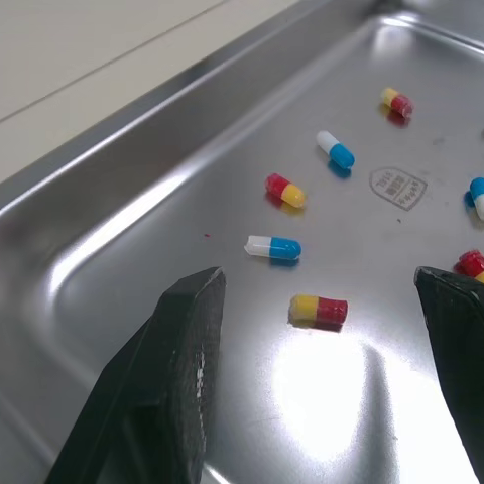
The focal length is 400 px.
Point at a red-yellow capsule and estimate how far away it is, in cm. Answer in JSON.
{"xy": [319, 310], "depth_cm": 12.7}
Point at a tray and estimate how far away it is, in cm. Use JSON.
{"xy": [217, 152], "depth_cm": 17.3}
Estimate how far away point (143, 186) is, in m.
0.15
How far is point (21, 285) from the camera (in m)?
0.12
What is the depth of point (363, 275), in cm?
14.2
